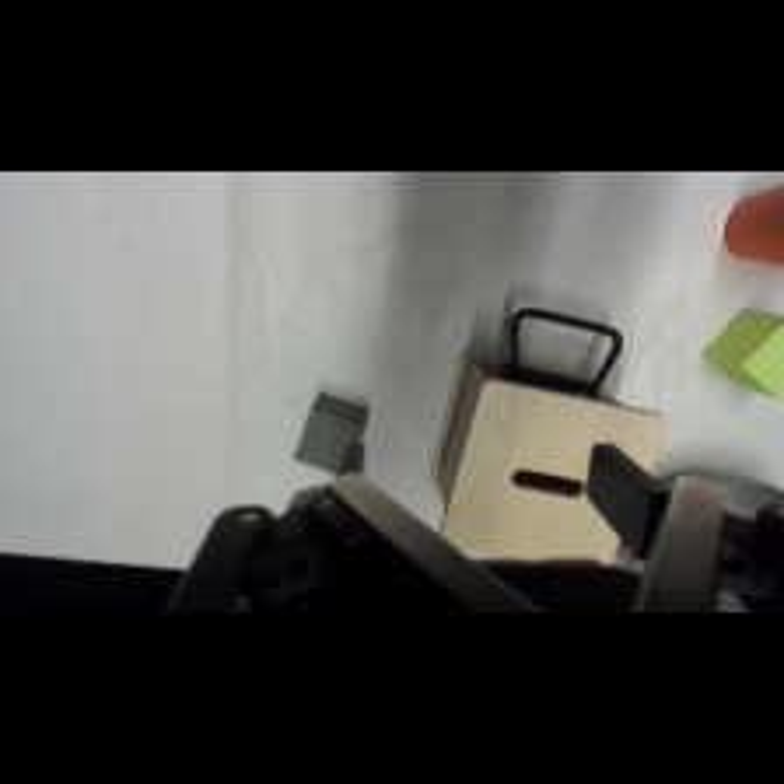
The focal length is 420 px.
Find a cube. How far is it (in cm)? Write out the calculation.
Pixel: (330, 432)
Edge pixels: (305, 424), (361, 443)
Span in the image = sqrt((361 - 305)^2 + (443 - 424)^2) = 59 px
Real span: about 5.6 cm
Depth = focal length * real span / span in the image = 420 * 5.6 / 59 = 39.9 cm
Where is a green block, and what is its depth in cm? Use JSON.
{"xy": [754, 351], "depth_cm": 38.2}
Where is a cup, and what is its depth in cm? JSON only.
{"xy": [761, 225], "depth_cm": 36.1}
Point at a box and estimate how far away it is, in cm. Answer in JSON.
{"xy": [533, 460], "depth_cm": 34.9}
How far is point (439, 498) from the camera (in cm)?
48.4
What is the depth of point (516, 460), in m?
0.350
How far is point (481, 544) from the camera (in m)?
0.377
